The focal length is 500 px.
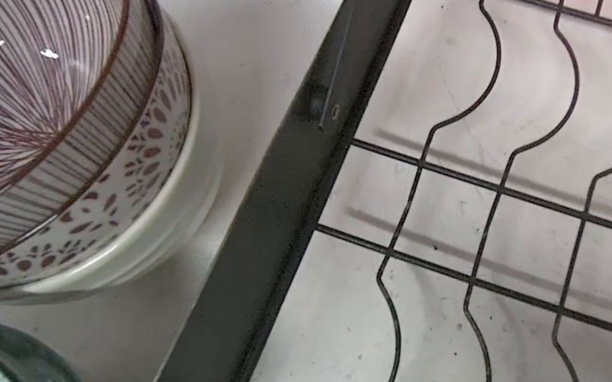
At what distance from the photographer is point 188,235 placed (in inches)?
8.58

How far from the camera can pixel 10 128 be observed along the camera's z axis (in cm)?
23.4

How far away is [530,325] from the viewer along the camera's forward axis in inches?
6.94

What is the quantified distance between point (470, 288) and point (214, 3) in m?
0.20

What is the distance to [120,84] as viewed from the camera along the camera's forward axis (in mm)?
166

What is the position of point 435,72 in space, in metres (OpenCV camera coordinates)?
(0.061, -0.053, 0.235)

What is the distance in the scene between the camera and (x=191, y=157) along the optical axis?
19.8cm

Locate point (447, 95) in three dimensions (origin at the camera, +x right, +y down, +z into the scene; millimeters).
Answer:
(65, -41, 226)

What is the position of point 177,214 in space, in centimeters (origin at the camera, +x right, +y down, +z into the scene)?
(-4.1, 0.8, 20.0)

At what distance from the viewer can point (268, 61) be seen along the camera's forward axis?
0.889ft

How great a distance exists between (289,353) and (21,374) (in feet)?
0.27

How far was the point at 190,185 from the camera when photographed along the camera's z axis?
20.1 centimetres

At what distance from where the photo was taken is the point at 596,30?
0.703 ft

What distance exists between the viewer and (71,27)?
23.1 cm
